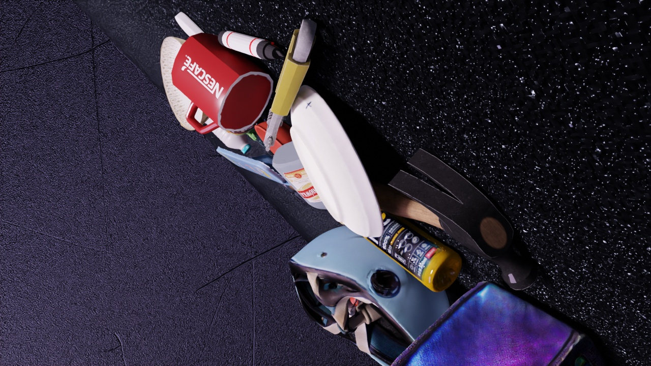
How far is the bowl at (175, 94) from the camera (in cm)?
73.3
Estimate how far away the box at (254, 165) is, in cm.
87.8
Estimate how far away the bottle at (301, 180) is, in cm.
67.7
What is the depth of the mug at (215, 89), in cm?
58.8
